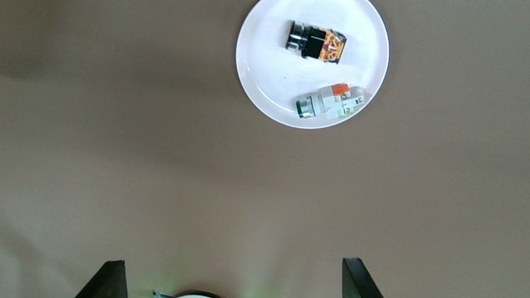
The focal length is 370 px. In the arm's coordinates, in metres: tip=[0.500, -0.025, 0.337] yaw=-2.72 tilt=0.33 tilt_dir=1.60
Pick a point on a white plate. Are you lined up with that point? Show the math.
White plate: pixel (276, 76)
Where the gripper would land: (281, 69)
Offset right in the image ~ -0.006 m
Offset up in the image ~ -0.009 m
Image right, in the arm's axes = (cos(yaw), sin(yaw)) = (cos(-2.72), sin(-2.72)) = (-0.912, -0.409)
Image up, in the arm's axes = (-sin(yaw), cos(yaw)) = (0.409, -0.912)
Move = offset right * image right + offset up * image up = -0.006 * (-0.912, -0.409) + (-0.009) * (0.409, -0.912) = (0.002, 0.011) m
Target = tip + move = (0.500, -0.025) + (0.002, 0.011) = (0.502, -0.014) m
Length of the move = sqrt(0.002**2 + 0.011**2) = 0.011 m
Lined up (within 0.02 m)? 0.011 < 0.02, so yes
